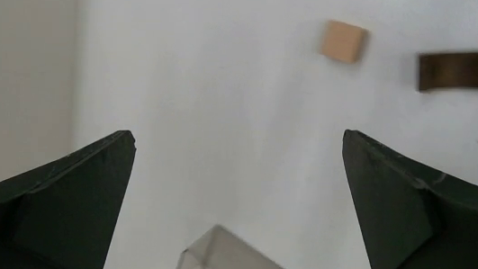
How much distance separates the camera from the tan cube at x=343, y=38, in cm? The tan cube at x=343, y=38 is at a depth of 29.6cm.
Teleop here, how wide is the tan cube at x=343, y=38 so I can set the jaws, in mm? The physical width of the tan cube at x=343, y=38 comes out to 32mm.
